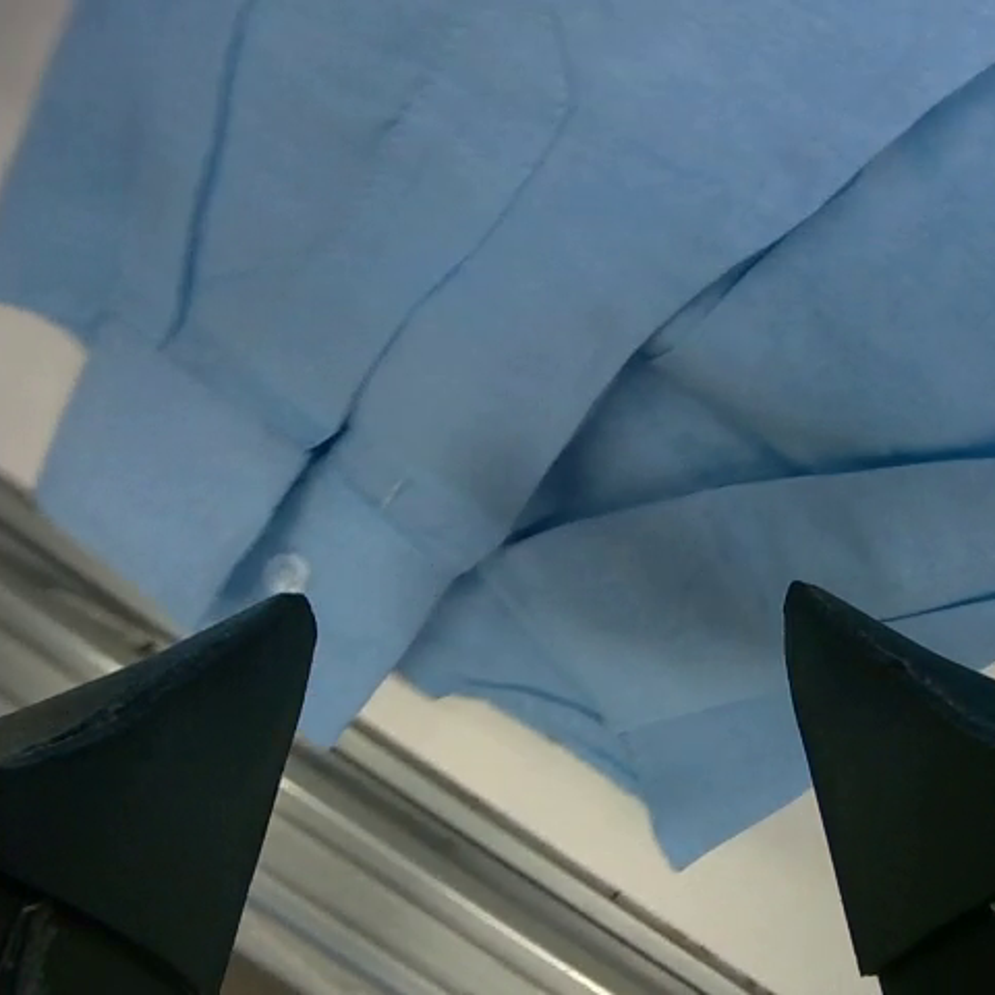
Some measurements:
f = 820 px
By how much should the gripper move forward to bring its tips level with the cloth at 539,332? Tell me briefly. 6.8 centimetres in the pointing direction.
What's the left-right separation from the fingertips to the cloth at 539,332? Tell me briefly. Approximately 0.2 centimetres to the left.
